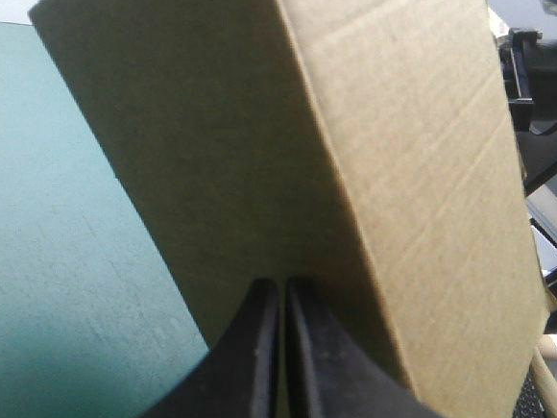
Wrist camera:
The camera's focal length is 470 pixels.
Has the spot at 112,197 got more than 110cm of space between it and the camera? Nope
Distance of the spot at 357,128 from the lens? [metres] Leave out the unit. 0.107
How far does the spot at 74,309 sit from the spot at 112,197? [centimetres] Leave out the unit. 15.4
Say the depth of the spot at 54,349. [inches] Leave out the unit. 15.2
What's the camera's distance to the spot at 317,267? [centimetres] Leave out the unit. 11.7
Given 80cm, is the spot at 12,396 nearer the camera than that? Yep
